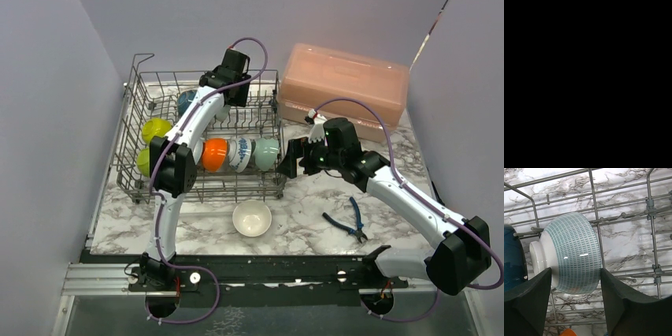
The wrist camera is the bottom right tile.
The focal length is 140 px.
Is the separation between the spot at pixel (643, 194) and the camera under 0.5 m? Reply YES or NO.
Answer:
YES.
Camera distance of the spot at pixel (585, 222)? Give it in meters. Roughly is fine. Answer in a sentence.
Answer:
Relative to the camera, the spot at pixel (585, 222) sits at a depth of 0.15 m.
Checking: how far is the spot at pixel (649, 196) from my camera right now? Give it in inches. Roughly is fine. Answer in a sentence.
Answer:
In this image, the depth of the spot at pixel (649, 196) is roughly 9 in.
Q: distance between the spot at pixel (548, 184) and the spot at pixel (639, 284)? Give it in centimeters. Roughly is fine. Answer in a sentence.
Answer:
A straight line from the spot at pixel (548, 184) to the spot at pixel (639, 284) would be 28 cm long.
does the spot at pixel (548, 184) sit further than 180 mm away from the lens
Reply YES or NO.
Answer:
YES.
